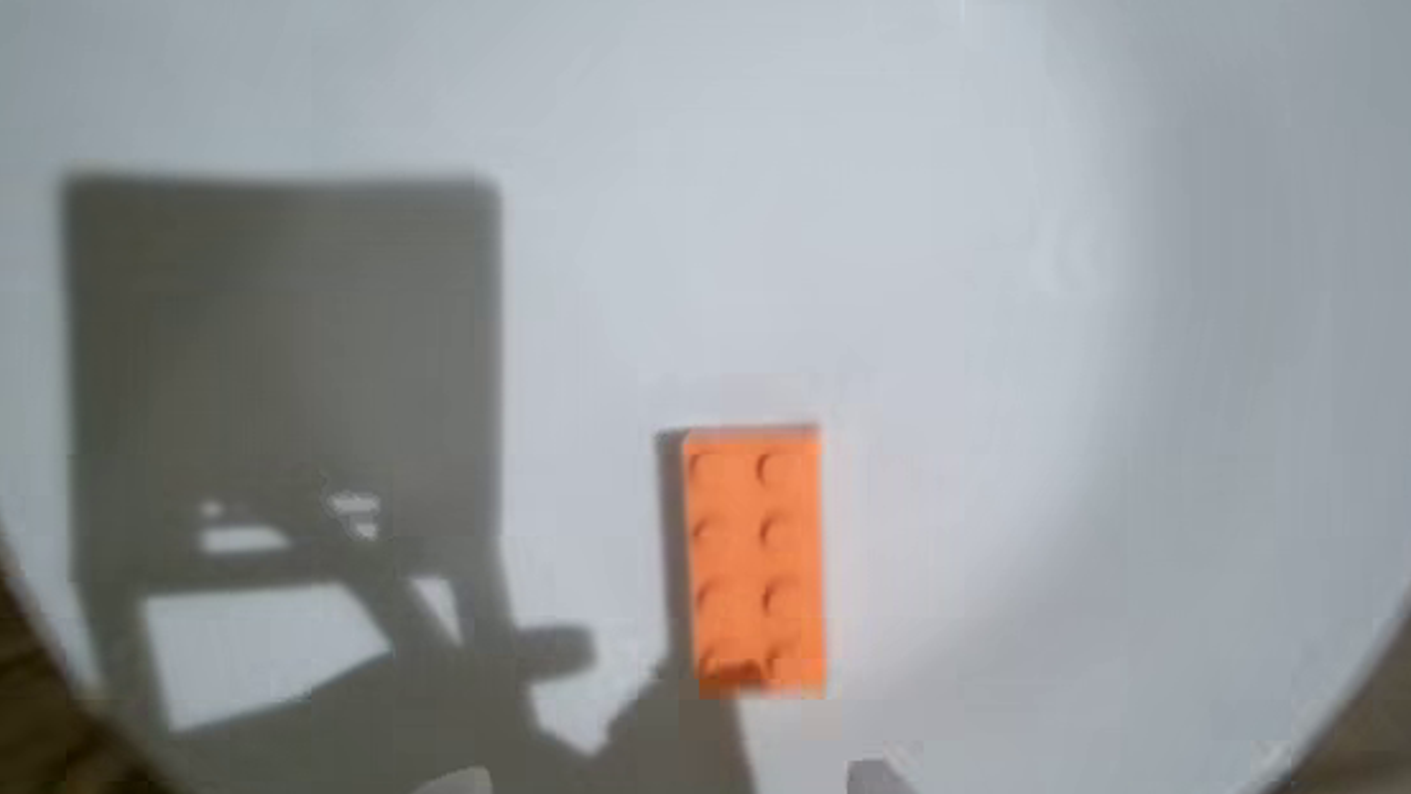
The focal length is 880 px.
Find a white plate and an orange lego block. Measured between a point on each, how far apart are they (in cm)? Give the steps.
White plate: pixel (1060, 185), depth ≈ 12.1 cm
Orange lego block: pixel (753, 560), depth ≈ 11.7 cm
Gap across the image ≈ 6.6 cm
Depth gap = 12.1 - 11.7 = 0.4 cm
Total distance = √(gap across the image² + depth gap²) = √(6.6² + 0.4²) = 6.6 cm
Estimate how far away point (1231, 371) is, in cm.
11.6
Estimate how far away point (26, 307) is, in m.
0.123
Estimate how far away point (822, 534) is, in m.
0.128
